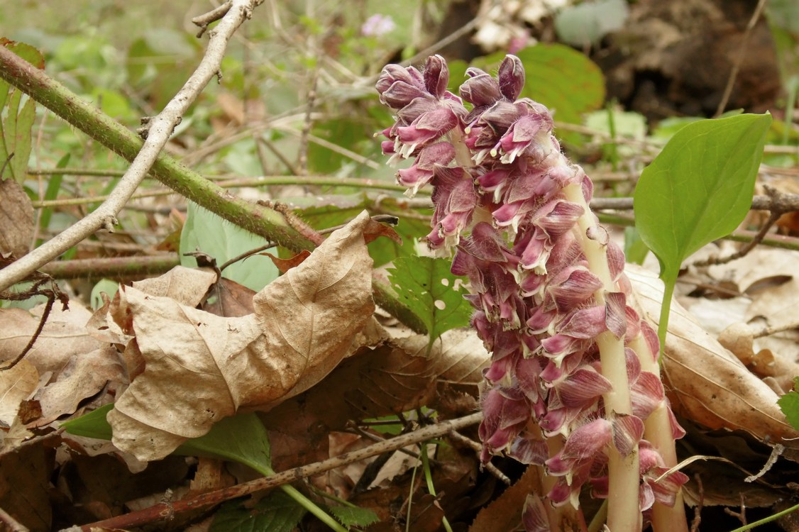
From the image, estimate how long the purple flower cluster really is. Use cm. Tip to tip, the purple flower cluster measures about 11.3 cm.
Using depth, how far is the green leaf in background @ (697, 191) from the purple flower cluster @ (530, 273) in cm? The estimated distance from the purple flower cluster @ (530, 273) to the green leaf in background @ (697, 191) is 6.4 cm.
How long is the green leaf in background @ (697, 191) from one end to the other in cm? Judging from the image, the green leaf in background @ (697, 191) is about 6.3 cm long.
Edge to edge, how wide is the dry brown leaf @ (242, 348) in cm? Edge to edge, the dry brown leaf @ (242, 348) spans 4.7 cm.
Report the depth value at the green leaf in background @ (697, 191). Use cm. From the lens, the green leaf in background @ (697, 191) is about 28.2 cm away.
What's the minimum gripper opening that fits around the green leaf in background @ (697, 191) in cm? Edge to edge, the green leaf in background @ (697, 191) spans 2.7 cm.
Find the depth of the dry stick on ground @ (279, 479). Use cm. The range from the camera to the dry stick on ground @ (279, 479) is 29.0 cm.
